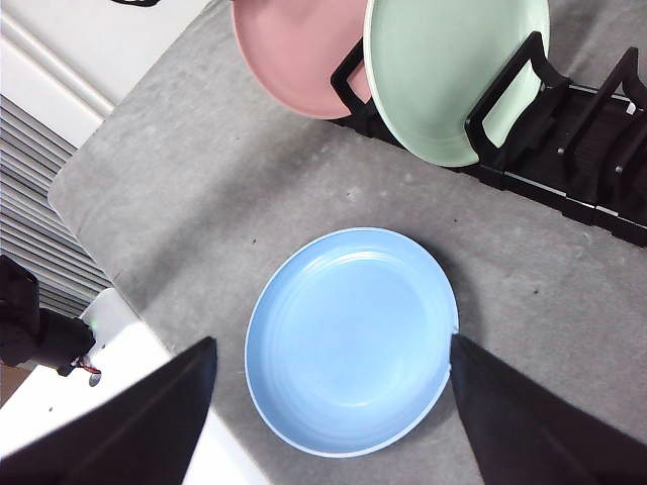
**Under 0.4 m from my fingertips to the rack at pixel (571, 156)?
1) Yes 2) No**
1

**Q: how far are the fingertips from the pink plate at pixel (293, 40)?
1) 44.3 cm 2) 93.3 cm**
1

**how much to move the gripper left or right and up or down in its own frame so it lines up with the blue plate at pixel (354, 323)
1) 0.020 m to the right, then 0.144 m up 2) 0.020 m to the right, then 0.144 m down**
2

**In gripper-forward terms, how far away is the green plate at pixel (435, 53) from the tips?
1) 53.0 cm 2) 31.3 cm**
2

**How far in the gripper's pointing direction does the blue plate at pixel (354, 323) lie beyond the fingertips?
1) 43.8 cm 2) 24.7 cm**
2

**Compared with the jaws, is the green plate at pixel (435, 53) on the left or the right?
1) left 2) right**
2

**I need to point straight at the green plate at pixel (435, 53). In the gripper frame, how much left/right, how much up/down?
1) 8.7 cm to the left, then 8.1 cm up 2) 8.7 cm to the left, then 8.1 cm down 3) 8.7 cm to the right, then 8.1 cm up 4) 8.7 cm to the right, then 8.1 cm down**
3

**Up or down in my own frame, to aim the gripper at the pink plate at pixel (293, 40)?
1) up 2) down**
1

